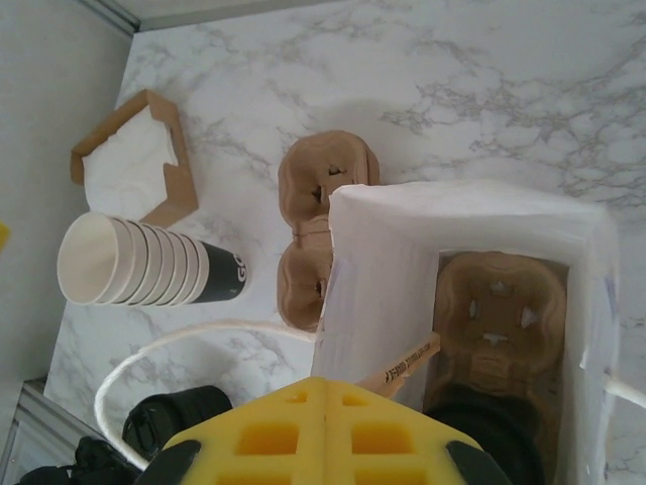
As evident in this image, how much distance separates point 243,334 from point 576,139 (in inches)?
17.44

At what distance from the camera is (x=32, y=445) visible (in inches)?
28.13

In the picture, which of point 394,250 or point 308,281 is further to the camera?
point 308,281

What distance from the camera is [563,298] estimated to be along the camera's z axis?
329 mm

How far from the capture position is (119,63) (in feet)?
2.618

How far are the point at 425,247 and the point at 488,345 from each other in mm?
124

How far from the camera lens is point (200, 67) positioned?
0.657 meters

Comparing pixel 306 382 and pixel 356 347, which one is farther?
pixel 356 347

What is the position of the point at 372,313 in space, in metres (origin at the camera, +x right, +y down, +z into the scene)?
(0.031, 0.043, 0.249)

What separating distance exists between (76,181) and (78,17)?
0.307 meters

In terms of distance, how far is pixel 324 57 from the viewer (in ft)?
1.772

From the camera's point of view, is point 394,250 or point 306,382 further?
point 394,250

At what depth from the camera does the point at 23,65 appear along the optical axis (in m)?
0.662

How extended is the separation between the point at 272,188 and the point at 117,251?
24.3 centimetres

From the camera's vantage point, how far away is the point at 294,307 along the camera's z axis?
42.4cm

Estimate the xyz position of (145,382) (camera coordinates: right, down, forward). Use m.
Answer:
(-0.271, 0.209, 0.605)

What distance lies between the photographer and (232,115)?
604mm
